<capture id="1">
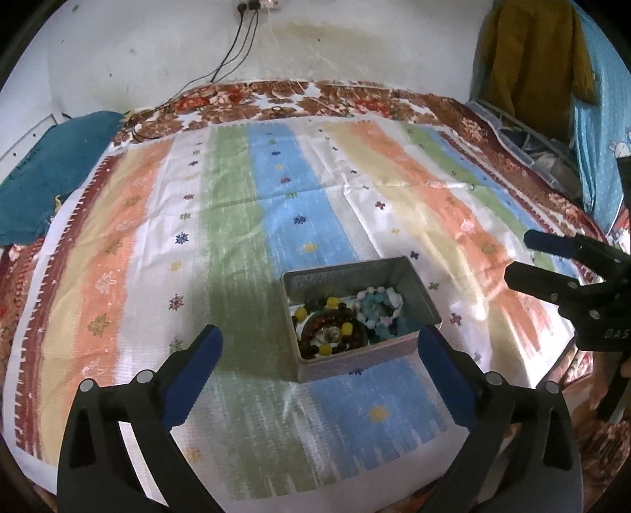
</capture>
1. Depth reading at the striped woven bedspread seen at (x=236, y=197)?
39.9 centimetres.
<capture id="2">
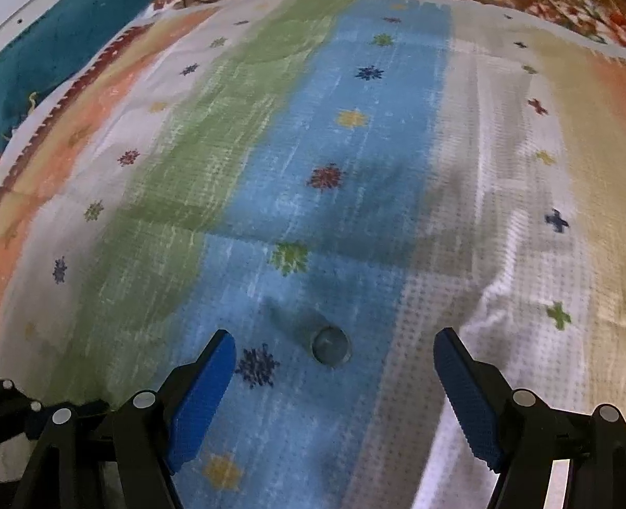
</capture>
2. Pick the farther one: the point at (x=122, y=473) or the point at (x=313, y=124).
The point at (x=313, y=124).
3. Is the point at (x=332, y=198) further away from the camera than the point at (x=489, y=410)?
Yep.
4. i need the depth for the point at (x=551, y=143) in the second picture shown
17.1 centimetres.
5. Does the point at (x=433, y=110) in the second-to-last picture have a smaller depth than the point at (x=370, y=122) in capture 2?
Nope.
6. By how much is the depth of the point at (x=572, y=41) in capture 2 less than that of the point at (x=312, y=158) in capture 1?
26.3 centimetres.
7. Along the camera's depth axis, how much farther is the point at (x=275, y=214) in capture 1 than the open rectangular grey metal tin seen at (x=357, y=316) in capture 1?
11.3 centimetres.
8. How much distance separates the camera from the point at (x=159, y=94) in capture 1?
63.5 centimetres.
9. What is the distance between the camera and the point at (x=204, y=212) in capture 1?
36.9 centimetres.
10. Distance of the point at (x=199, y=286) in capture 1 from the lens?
27.4 centimetres.
